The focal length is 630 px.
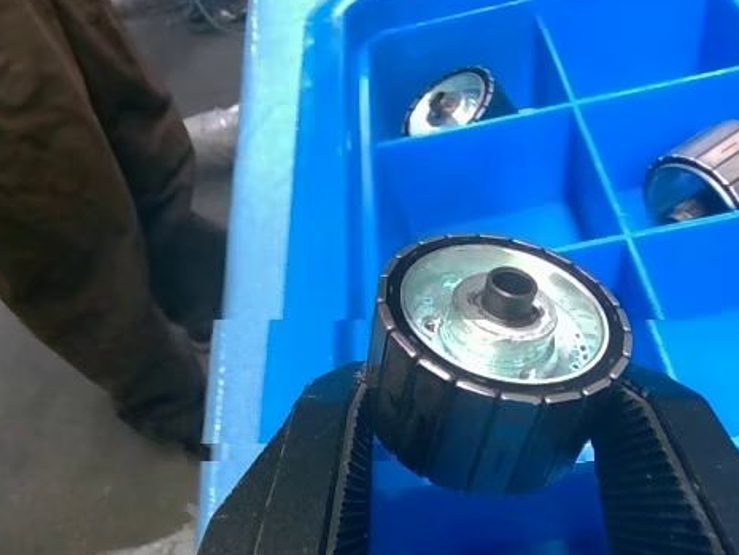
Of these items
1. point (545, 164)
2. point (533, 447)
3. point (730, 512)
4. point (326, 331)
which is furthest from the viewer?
point (545, 164)

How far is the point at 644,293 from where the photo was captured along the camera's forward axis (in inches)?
5.11

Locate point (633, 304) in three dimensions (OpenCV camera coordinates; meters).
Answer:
(0.058, 0.006, 0.135)

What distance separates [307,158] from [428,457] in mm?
84

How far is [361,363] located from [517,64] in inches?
5.45

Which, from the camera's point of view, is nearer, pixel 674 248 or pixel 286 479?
pixel 286 479

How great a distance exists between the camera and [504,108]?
0.185m

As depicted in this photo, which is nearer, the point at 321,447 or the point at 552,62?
the point at 321,447

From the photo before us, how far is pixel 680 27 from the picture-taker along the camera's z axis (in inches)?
7.53

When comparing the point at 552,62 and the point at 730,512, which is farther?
the point at 552,62

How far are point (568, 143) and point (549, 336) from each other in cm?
10.0

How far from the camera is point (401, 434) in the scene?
86 mm

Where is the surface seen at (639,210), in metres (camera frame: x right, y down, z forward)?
(0.075, -0.019, 0.172)

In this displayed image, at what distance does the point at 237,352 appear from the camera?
0.184m

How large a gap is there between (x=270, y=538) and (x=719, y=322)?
0.440 ft

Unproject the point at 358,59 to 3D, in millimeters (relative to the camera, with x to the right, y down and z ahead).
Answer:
(-3, -64, 189)

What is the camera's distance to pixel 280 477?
2.73 inches

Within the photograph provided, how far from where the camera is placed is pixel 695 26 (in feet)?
0.626

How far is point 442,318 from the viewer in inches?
3.31

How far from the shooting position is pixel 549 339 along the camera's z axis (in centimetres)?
8.3

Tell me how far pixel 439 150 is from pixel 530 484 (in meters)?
0.104

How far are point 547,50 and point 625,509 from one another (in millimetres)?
144

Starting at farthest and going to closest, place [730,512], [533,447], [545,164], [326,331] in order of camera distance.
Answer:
[545,164] → [326,331] → [533,447] → [730,512]
